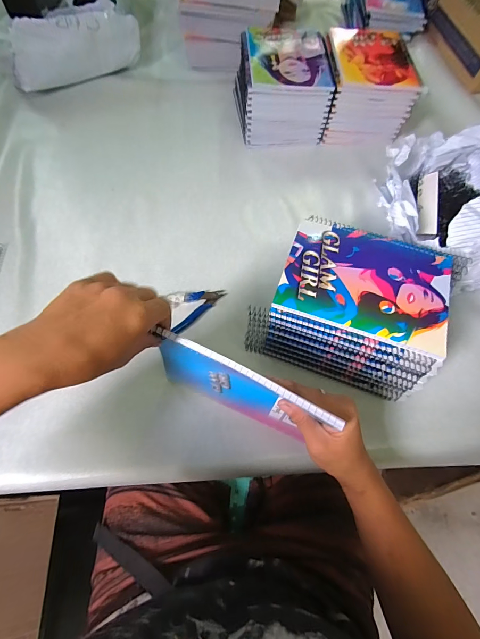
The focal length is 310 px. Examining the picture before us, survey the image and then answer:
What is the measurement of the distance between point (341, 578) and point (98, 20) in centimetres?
105.0

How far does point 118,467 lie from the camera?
37.6cm

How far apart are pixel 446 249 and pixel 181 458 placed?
461 millimetres

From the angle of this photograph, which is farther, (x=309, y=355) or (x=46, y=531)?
(x=46, y=531)

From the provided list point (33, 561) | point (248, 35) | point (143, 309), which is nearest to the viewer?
point (143, 309)

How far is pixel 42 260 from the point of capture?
48.9cm

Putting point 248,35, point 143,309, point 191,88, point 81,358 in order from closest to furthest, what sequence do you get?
1. point 81,358
2. point 143,309
3. point 248,35
4. point 191,88

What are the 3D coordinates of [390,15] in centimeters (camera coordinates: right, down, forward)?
(38.8, -78.4, 80.4)

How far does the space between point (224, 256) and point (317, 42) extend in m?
0.480

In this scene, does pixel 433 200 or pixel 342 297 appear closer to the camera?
pixel 342 297

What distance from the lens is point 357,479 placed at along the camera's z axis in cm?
30.6

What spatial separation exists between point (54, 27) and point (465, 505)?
67.16 inches

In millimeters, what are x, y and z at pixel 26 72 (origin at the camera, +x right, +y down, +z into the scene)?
(-417, -483, 611)

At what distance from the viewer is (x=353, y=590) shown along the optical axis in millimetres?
413

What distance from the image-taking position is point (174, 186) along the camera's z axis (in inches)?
23.21

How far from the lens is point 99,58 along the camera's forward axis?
669mm

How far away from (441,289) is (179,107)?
0.648 m

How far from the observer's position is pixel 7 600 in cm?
45.8

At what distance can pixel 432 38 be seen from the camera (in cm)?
83.3

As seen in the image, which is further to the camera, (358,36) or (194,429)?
(358,36)

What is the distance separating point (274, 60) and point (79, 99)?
0.426 metres

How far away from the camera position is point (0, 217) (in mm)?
526

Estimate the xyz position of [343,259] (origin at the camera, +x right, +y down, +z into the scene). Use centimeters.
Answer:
(13.0, -7.6, 39.3)
